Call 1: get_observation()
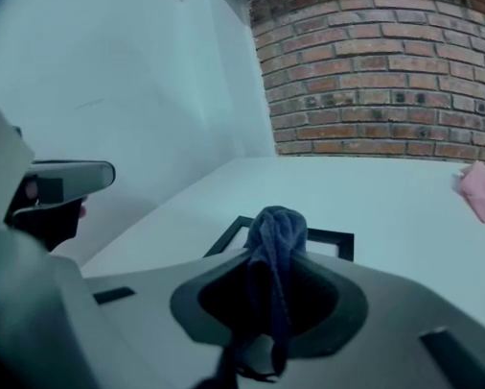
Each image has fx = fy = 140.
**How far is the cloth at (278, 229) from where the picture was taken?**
I'd estimate 107 mm.

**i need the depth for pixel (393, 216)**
Maybe 128 mm.

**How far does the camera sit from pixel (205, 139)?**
Roughly 541 mm from the viewpoint.

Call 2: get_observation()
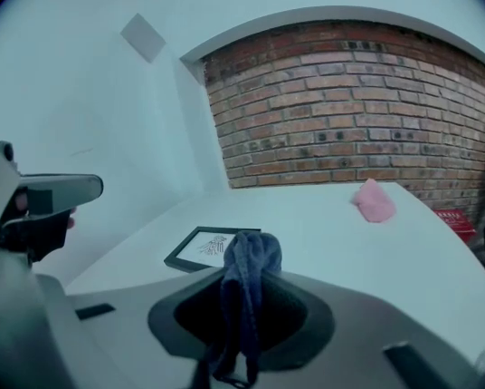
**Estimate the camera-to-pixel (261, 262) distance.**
Roughly 98 mm from the viewpoint.

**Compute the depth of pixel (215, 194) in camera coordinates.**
Roughly 535 mm from the viewpoint.

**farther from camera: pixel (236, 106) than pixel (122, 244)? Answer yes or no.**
Yes.

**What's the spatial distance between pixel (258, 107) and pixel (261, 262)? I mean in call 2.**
Just about 662 mm.

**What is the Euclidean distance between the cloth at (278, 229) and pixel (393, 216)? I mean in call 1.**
roughly 168 mm

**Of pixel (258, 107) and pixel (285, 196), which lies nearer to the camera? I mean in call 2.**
Pixel (285, 196) is nearer the lens.

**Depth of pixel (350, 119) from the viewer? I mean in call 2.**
450 mm, roughly.

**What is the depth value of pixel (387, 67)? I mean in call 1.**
It's 205 mm away.

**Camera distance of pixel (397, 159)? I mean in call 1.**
209 mm, roughly.

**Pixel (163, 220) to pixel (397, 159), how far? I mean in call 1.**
Around 535 mm, point to point.

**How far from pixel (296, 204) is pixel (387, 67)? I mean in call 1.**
roughly 539 mm

